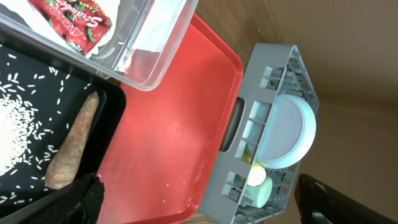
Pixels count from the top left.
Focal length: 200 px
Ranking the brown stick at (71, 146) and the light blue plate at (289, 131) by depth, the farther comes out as the light blue plate.
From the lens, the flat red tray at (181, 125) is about 40.6cm away.
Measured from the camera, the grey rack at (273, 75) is 49.9cm away.
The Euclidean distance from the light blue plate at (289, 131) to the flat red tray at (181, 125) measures 23.0cm.
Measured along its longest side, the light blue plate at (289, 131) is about 16.2cm.
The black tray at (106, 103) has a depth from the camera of 28.1cm.
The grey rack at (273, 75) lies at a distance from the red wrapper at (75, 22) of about 42.6cm.
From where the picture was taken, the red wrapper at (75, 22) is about 21.5cm away.
